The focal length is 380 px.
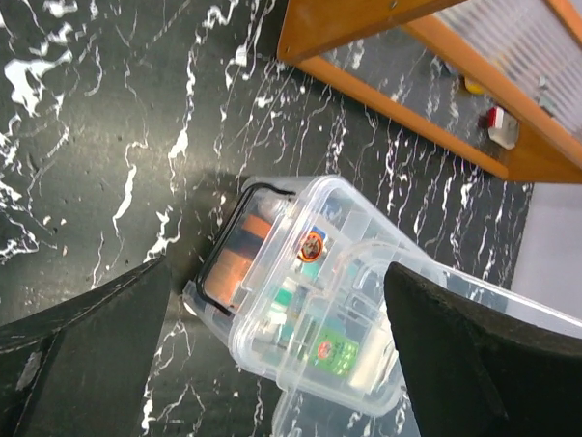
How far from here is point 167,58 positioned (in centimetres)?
33.1

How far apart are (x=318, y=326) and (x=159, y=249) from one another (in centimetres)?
16.1

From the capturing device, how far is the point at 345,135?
46.2cm

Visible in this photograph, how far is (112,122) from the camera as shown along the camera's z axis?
1.021ft

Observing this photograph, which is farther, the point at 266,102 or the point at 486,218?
the point at 486,218

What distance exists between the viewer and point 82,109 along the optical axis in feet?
0.975

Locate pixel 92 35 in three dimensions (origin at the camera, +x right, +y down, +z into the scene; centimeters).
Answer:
(-15.9, -14.7, 29.4)

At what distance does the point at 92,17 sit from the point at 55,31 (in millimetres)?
30

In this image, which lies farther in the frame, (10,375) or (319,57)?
(319,57)

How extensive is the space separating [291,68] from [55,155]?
24.5cm

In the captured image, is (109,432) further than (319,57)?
No

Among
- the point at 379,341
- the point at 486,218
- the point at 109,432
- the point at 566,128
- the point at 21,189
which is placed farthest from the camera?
the point at 486,218

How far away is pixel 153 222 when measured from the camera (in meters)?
0.342

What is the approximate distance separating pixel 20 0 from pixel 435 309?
341 mm

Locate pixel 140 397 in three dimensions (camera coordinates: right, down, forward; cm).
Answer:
(-4.7, 5.7, 11.7)

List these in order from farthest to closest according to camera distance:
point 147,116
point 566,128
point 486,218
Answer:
point 486,218, point 566,128, point 147,116

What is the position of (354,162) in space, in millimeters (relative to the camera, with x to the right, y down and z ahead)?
(80, -70, 477)

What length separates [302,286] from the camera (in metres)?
0.287

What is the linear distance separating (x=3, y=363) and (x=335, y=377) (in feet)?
0.977

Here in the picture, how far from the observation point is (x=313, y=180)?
0.289 metres

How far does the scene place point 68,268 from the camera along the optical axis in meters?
0.305

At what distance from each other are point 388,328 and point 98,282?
0.860 ft

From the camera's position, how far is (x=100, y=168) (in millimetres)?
311
